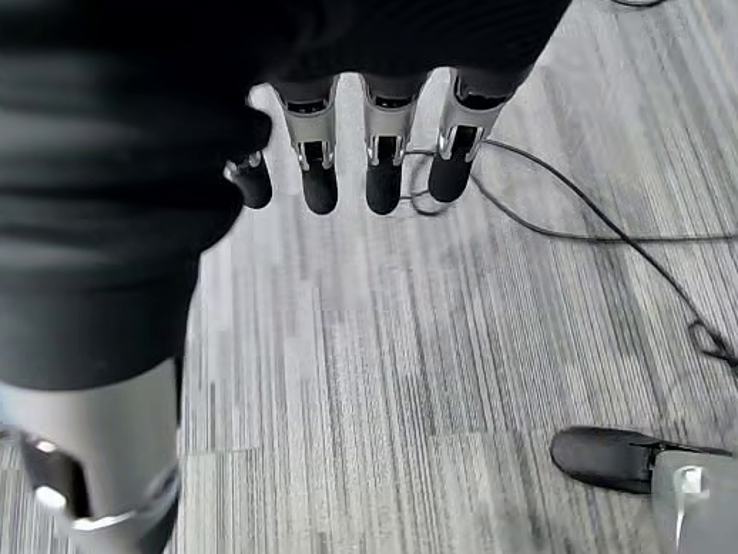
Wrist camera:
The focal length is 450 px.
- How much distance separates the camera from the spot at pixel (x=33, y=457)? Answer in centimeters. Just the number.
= 6.5
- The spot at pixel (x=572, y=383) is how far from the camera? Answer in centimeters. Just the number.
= 61.9
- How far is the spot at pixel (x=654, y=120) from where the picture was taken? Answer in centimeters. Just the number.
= 75.4
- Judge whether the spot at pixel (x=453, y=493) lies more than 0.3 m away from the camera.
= Yes.
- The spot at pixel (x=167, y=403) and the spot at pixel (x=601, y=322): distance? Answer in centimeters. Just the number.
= 66.5
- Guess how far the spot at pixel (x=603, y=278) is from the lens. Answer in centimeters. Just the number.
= 65.2
